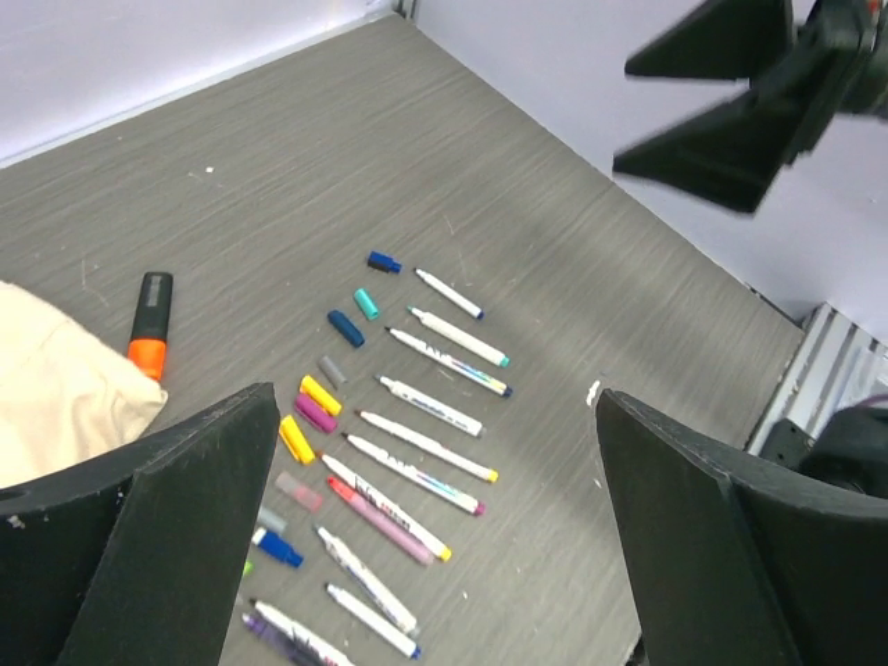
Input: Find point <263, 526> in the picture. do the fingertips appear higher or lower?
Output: higher
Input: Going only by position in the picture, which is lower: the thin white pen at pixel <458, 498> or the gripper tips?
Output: the thin white pen at pixel <458, 498>
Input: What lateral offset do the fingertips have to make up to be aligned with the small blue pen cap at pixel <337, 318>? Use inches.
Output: left: 3.9 inches
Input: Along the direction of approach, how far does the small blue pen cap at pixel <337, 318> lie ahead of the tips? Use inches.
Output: 9.9 inches
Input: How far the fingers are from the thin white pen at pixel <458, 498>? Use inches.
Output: 12.8 inches
